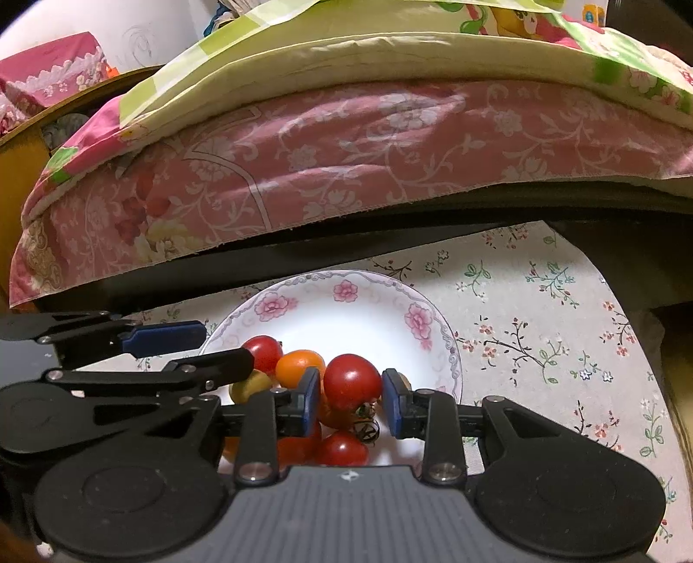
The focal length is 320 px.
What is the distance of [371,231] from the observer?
0.266m

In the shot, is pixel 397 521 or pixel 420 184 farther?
pixel 420 184

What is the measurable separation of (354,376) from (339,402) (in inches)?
0.53

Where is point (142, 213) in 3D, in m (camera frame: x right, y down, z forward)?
(-0.201, -0.085, 0.258)

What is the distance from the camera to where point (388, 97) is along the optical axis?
0.205 m

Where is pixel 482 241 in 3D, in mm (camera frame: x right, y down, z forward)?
(110, -50, 251)

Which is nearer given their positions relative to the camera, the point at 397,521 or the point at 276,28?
the point at 397,521

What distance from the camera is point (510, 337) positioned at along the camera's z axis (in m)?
0.214

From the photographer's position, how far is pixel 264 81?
20.7 cm

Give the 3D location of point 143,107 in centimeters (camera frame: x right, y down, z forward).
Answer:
(-18.6, -17.5, 20.7)

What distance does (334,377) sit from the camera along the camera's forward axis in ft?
0.448

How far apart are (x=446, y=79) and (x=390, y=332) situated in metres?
0.201

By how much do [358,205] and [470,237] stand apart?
0.315 feet

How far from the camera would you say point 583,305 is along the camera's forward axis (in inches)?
8.33

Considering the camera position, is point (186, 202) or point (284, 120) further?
point (186, 202)

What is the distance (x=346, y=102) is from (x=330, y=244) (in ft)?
0.383

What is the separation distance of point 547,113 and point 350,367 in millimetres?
241

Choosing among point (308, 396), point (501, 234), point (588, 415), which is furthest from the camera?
point (501, 234)

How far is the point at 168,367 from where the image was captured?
12.8 centimetres

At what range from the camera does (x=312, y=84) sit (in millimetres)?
213

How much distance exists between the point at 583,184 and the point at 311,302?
0.266 metres

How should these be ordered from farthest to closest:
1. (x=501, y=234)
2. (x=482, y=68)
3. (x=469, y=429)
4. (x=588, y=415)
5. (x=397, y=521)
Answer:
(x=501, y=234)
(x=482, y=68)
(x=588, y=415)
(x=469, y=429)
(x=397, y=521)

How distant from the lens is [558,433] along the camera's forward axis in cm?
6.2
